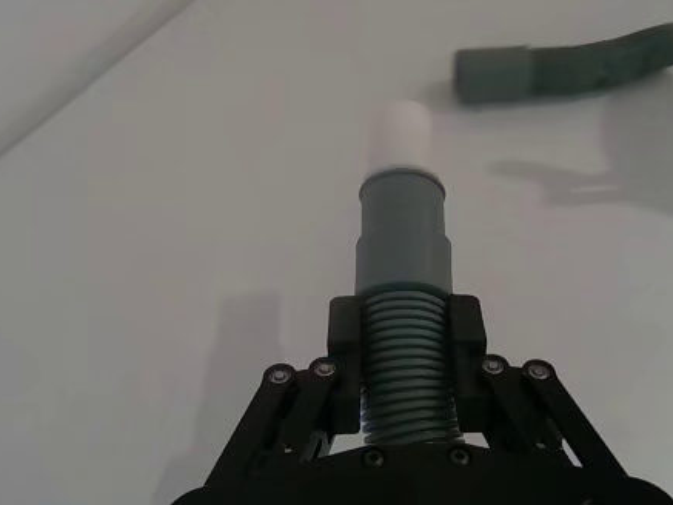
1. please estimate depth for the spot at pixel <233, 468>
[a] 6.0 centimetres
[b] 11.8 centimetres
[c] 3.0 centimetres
b
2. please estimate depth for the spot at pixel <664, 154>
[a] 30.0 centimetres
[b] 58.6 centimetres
a
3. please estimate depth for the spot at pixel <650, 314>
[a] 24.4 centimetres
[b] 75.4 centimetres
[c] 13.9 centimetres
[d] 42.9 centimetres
a
